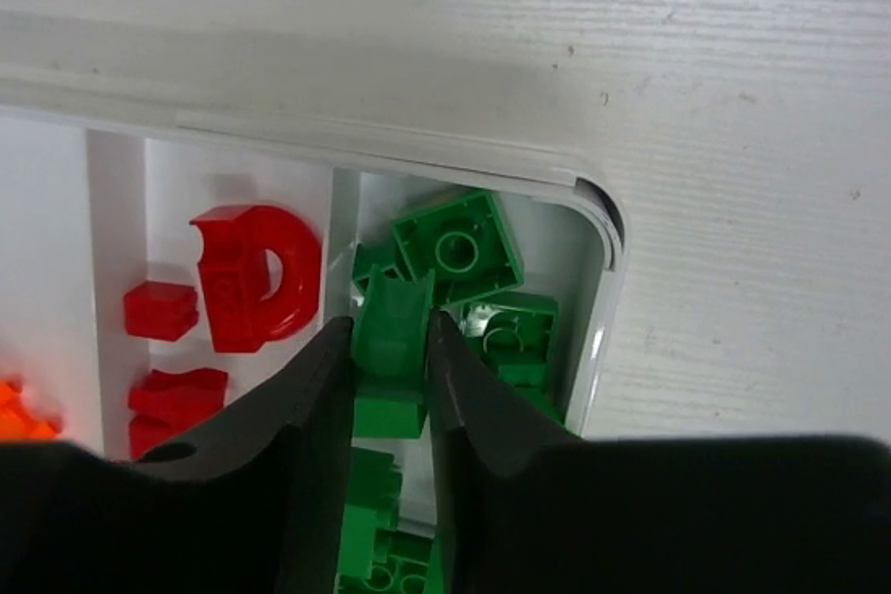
Is the x-value of the small green lego seen at x=395, y=588 larger than that of the small red lego seen at x=160, y=311 in the image?
A. no B. yes
Answer: B
After an up-down flip of the picture, where would the small red lego seen at x=160, y=311 sit relative to the small green lego seen at x=395, y=588: right or left?
A. right B. left
Answer: B
